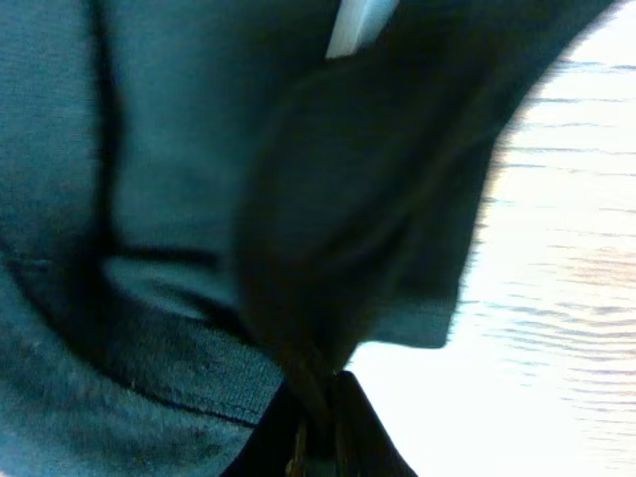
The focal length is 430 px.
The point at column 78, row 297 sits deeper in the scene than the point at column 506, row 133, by 0.041m.
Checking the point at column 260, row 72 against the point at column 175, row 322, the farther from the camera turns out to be the point at column 175, row 322.
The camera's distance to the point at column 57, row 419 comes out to 0.176m.
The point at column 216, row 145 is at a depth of 0.126m.
